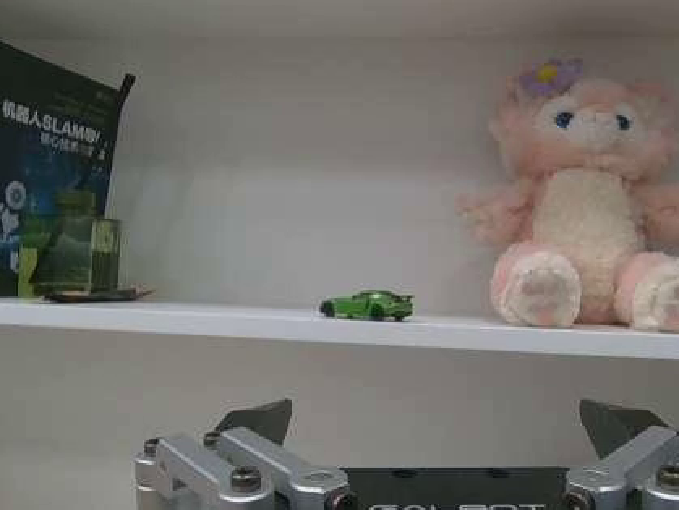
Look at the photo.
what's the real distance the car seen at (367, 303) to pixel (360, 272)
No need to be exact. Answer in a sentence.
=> The segment joining the car seen at (367, 303) and pixel (360, 272) has a length of 23 cm.
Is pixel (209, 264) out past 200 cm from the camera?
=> no
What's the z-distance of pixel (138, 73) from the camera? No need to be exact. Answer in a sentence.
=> The distance from the camera to pixel (138, 73) comes out to 83 cm.
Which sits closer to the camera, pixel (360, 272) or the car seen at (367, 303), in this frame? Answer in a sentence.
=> In the depth comparison of pixel (360, 272) and the car seen at (367, 303), the closer one is the car seen at (367, 303).
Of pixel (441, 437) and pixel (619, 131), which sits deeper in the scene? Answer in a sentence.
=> Of pixel (441, 437) and pixel (619, 131), the more distant from the viewpoint is pixel (441, 437).
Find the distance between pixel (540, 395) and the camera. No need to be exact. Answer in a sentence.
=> Pixel (540, 395) sits 70 cm from the camera.
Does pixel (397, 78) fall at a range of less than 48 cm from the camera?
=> no
